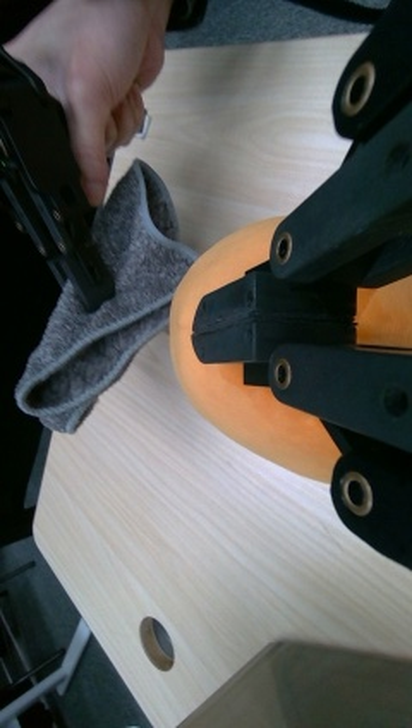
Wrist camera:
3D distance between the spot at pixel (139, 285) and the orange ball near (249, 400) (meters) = 0.148
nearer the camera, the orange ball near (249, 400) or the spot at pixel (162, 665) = orange ball near (249, 400)
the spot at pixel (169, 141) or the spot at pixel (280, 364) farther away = spot at pixel (169, 141)
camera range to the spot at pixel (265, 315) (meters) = 0.083
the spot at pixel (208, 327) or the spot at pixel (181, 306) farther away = spot at pixel (181, 306)
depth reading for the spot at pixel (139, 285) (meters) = 0.242
